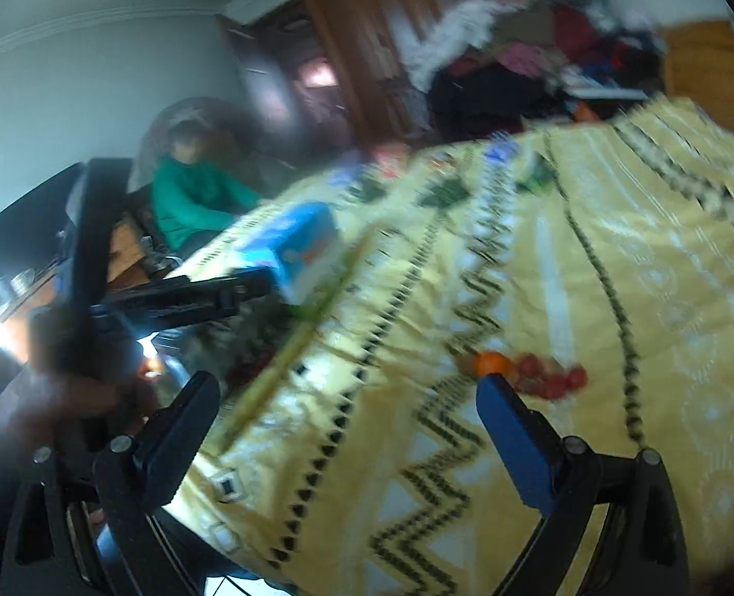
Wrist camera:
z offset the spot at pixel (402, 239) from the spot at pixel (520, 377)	0.35 m
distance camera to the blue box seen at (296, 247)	0.48 m
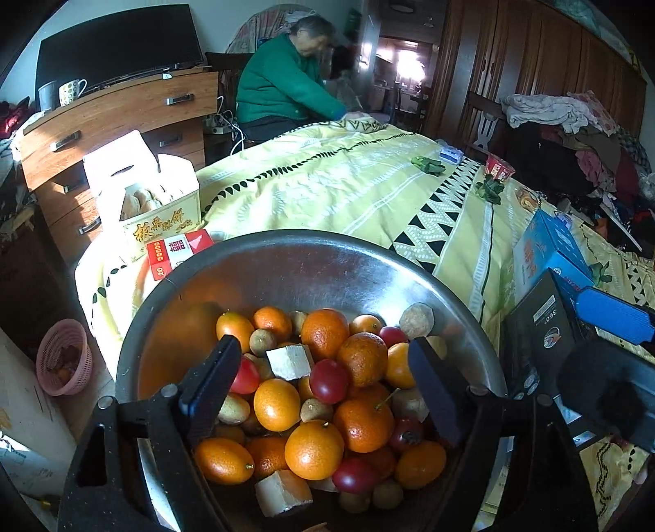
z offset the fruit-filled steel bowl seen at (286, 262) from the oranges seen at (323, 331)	0.05 m
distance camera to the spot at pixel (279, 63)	0.80 m
